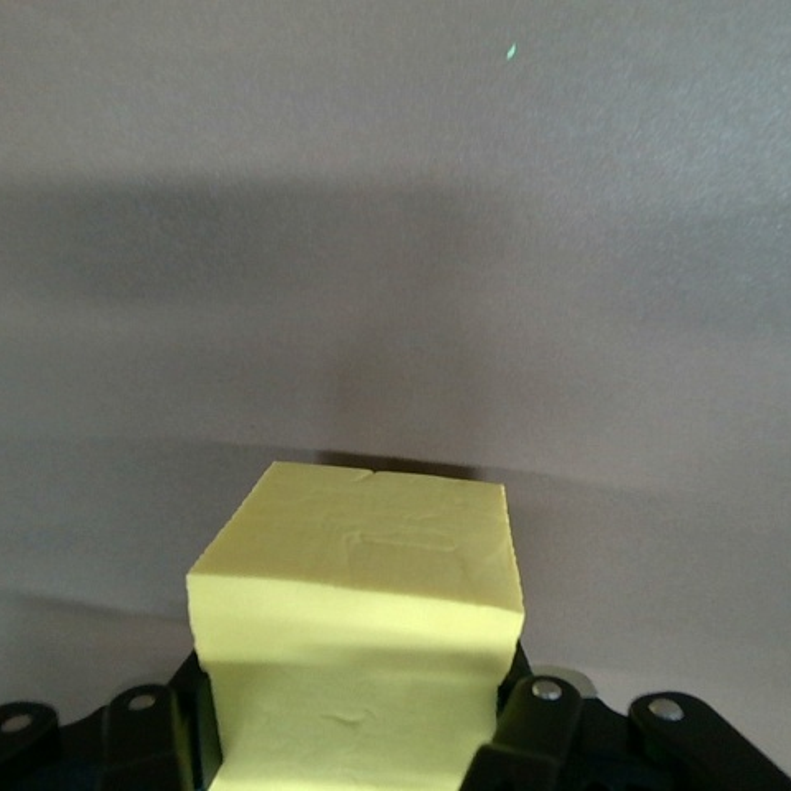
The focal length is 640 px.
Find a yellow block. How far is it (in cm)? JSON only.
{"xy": [356, 600], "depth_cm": 11.0}
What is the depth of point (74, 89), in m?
0.167
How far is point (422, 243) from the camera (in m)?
0.167
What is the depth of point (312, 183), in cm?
16.6
